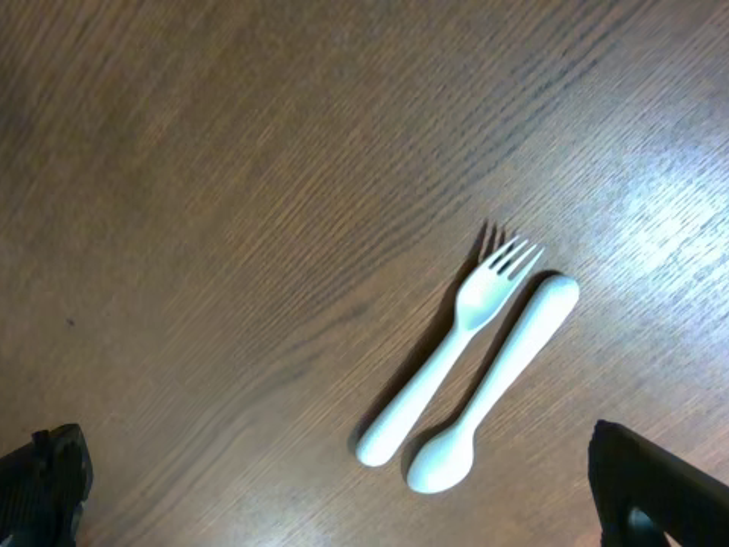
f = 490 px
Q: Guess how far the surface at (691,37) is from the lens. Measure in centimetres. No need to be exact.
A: about 23 centimetres
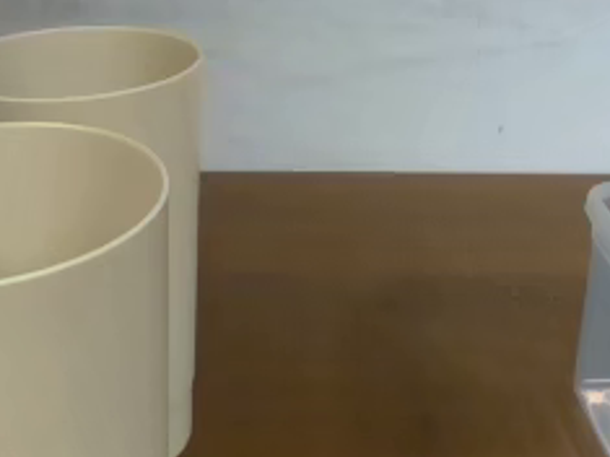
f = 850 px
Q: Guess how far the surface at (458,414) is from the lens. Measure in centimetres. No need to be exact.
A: about 39 centimetres
